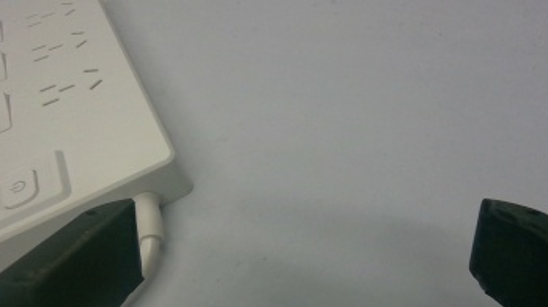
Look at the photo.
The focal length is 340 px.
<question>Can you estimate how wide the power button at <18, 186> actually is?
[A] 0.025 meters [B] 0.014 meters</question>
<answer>B</answer>
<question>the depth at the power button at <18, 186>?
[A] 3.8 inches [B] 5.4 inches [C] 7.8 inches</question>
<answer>B</answer>
